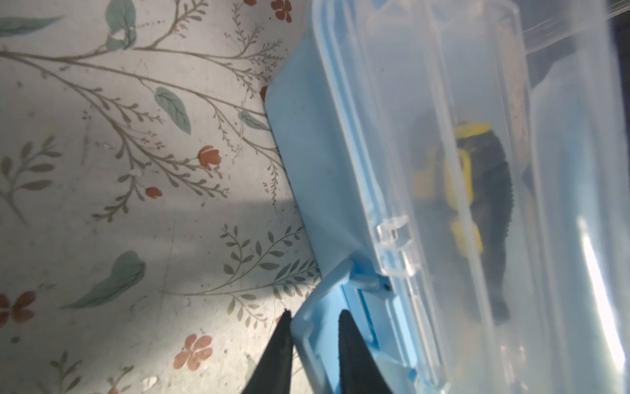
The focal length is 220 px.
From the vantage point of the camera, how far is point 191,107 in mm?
117

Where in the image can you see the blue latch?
[317, 355]

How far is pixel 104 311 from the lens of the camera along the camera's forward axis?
0.095m

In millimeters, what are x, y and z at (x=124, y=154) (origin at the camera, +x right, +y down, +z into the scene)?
(-88, -18, 101)

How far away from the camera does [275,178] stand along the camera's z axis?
5.60 inches

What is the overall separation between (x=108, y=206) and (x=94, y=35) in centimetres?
7.0

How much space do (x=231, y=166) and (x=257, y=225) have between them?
0.117 ft

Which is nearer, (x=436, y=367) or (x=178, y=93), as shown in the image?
(x=436, y=367)

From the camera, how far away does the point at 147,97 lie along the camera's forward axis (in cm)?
10.7

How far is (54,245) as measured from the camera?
0.088m

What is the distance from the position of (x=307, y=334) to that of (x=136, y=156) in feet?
0.348

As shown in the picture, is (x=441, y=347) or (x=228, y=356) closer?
(x=441, y=347)

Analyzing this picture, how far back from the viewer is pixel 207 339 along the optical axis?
116mm

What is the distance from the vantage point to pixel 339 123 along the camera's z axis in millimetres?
79

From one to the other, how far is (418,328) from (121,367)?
129 millimetres

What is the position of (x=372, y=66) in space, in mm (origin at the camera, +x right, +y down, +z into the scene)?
(19, -41, 75)

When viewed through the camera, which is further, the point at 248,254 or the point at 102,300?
the point at 248,254

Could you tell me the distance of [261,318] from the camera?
0.132 metres
